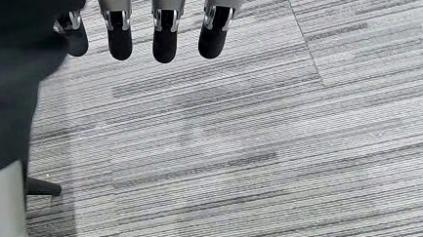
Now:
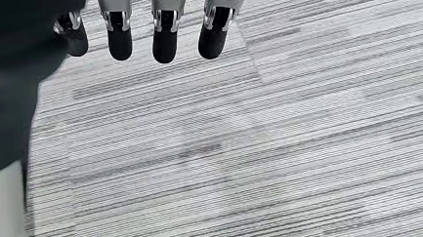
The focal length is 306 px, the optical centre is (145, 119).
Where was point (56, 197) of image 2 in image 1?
[98, 202]
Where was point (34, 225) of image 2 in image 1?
[76, 231]
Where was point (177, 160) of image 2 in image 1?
[227, 168]
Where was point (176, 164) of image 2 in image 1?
[226, 173]
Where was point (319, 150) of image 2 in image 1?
[389, 164]
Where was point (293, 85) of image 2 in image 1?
[359, 89]
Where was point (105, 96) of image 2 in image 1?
[147, 94]
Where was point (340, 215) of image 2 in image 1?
[410, 236]
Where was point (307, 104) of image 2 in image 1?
[375, 111]
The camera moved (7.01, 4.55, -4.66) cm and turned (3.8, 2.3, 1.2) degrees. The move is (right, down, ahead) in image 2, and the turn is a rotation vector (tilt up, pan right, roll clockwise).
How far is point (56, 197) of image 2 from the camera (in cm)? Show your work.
In image 1: (98, 202)
Lens distortion: small
With the camera's turn undone = (98, 202) rotated by (-3.8, -2.3, -1.2) degrees = (86, 226)
Parallax in x = 86 − 56 = 30 px
Pixels from centre = 86 − 145 = -59 px
Depth = (focal length × move right − pixels from centre × move ahead) / parallax = (306 × 7.01 − (-59) × (-4.66)) / 30 = (2145.06 − 274.94) / 30 = 1870.12 / 30 = 62.3 cm
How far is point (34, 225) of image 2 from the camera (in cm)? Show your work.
In image 1: (76, 231)
Lens distortion: small
With the camera's turn undone = (76, 231) rotated by (-3.8, -2.3, -1.2) degrees = (64, 258)
Parallax in y = 258 − 225 = 33 px
Pixels from centre = 258 − 119 = 139 px
Depth = (focal length × move down − pixels from centre × move ahead) / parallax = (306 × 4.55 − 139 × (-4.66)) / 33 = (1392.3 − (-647.74)) / 33 = 2040.04 / 33 = 61.8 cm
